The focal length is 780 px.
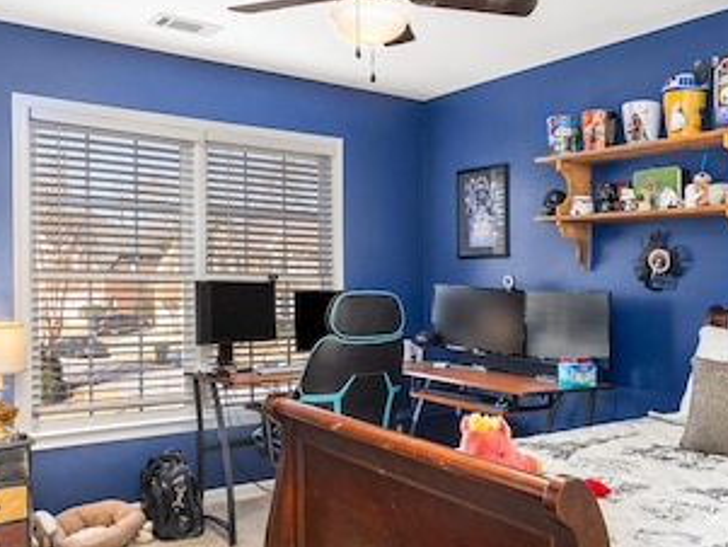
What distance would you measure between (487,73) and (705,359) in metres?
2.58

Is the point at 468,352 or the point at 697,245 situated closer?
the point at 697,245

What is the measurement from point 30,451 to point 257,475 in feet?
4.88

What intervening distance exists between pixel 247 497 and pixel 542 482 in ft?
11.8

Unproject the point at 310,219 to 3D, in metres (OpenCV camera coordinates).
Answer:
(-0.33, -0.36, 5.09)

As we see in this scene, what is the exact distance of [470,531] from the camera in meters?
1.63

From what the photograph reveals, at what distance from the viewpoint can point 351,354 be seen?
12.4 feet

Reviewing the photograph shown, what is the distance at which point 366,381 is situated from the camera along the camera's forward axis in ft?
12.6

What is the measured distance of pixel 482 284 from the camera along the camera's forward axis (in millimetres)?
5014

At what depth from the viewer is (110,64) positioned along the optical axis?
428 centimetres

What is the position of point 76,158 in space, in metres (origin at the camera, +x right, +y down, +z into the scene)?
(-1.51, -0.61, 4.26)

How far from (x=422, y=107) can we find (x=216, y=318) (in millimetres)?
2176

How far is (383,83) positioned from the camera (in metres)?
5.07

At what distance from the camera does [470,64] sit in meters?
4.57

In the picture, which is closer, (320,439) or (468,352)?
(320,439)

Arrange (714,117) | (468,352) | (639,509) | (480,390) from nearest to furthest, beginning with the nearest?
(639,509) → (714,117) → (480,390) → (468,352)

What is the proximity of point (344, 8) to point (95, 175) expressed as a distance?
2.29 metres

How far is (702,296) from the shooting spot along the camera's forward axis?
3.63 meters

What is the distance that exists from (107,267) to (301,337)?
3.82 ft

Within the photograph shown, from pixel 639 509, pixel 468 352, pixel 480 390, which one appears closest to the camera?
pixel 639 509

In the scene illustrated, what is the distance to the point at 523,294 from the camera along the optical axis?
4.37m

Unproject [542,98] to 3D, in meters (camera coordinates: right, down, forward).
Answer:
(1.07, -1.05, 4.53)

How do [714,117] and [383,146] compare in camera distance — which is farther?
[383,146]
